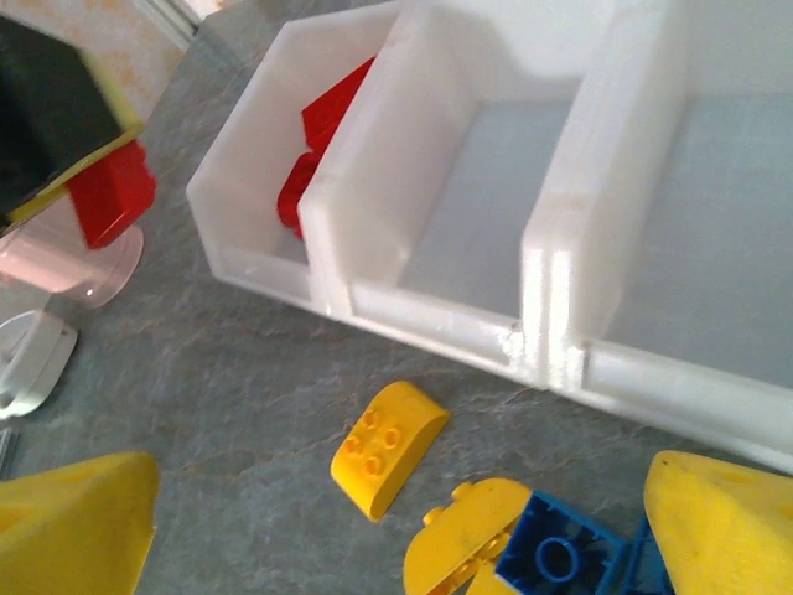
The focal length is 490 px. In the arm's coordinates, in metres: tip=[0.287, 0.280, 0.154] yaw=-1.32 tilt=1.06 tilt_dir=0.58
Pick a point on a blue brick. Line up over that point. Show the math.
Blue brick: pixel (564, 558)
Spot straight below the gripper: (545, 516)
Gap right in the image ≈ 0.003 m
Gap up in the image ≈ -0.013 m
Image right, in the arm's axes = (cos(yaw), sin(yaw)) = (cos(-1.32), sin(-1.32)) = (0.248, -0.969)
Image up, in the arm's axes = (-sin(yaw), cos(yaw)) = (0.969, 0.248)
Move = gap right · image right + gap up · image up = 0.003 · (0.248, -0.969) + (-0.013) · (0.969, 0.248) = (-0.012, -0.006) m
New position = tip + move = (0.287, 0.280) + (-0.012, -0.006) = (0.275, 0.274) m
Distance to move = √((-0.012)² + (-0.006)²) = 0.013 m
Lined up already (within 0.02 m)? 0.013 < 0.02, so yes
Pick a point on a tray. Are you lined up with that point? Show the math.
Tray: pixel (423, 316)
Spot straight below the gripper: (545, 516)
Gap right in the image ≈ -0.043 m
Gap up in the image ≈ 0.086 m
Image right, in the arm's axes = (cos(yaw), sin(yaw)) = (cos(-1.32), sin(-1.32)) = (0.248, -0.969)
Image up, in the arm's axes = (-sin(yaw), cos(yaw)) = (0.969, 0.248)
Move = gap right · image right + gap up · image up = -0.043 · (0.248, -0.969) + 0.086 · (0.969, 0.248) = (0.073, 0.063) m
New position = tip + move = (0.287, 0.280) + (0.073, 0.063) = (0.360, 0.343) m
Distance to move = √(0.073² + 0.063²) = 0.096 m
Lined up (within 0.02 m)? 0.096 ≥ 0.02, so no
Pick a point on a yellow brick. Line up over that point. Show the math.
Yellow brick: pixel (387, 446)
Spot straight below the gripper: (545, 516)
Gap right in the image ≈ -0.073 m
Gap up in the image ≈ 0.034 m
Image right, in the arm's axes = (cos(yaw), sin(yaw)) = (cos(-1.32), sin(-1.32)) = (0.248, -0.969)
Image up, in the arm's axes = (-sin(yaw), cos(yaw)) = (0.969, 0.248)
Move = gap right · image right + gap up · image up = -0.073 · (0.248, -0.969) + 0.034 · (0.969, 0.248) = (0.015, 0.079) m
New position = tip + move = (0.287, 0.280) + (0.015, 0.079) = (0.302, 0.359) m
Distance to move = √(0.015² + 0.079²) = 0.080 m
Lined up already (within 0.02 m)? 0.080 ≥ 0.02, so no
